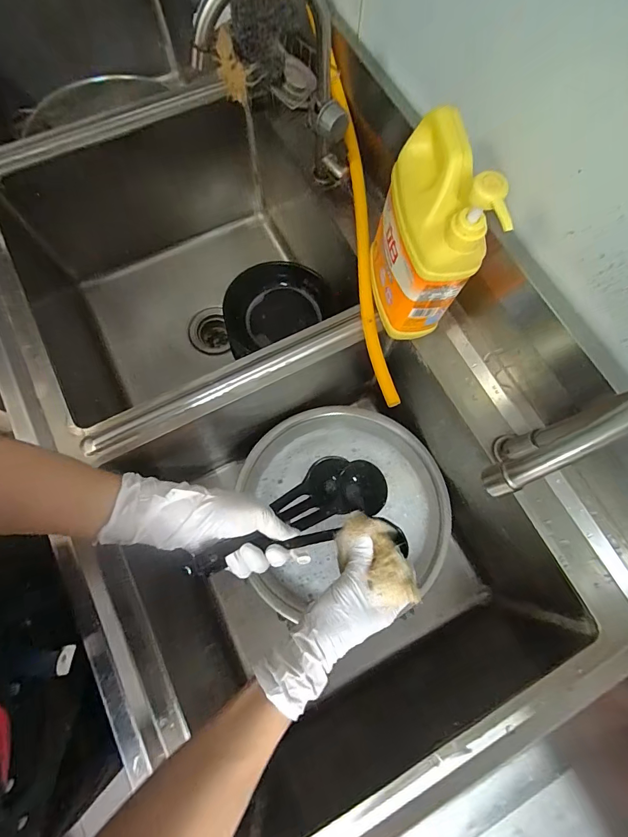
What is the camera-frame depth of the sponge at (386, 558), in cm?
39.0
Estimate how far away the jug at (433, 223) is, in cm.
43.6
